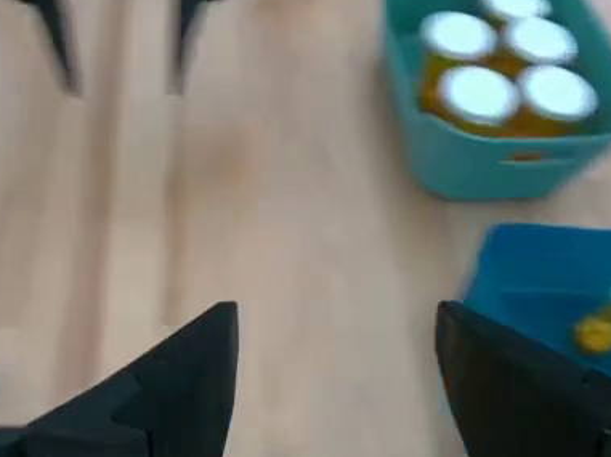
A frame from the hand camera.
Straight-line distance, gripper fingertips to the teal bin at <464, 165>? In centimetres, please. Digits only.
24.8
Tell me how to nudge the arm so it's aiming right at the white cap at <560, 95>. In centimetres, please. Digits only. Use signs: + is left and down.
-16.7, -2.1
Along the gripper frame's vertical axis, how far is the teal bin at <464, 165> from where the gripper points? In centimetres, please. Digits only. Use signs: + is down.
2.0
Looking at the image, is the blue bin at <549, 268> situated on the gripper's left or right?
right
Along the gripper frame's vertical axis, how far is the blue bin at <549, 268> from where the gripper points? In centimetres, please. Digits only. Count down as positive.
7.5
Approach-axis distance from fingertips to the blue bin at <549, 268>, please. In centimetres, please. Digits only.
19.0
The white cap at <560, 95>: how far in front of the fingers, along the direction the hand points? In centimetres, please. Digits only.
25.0
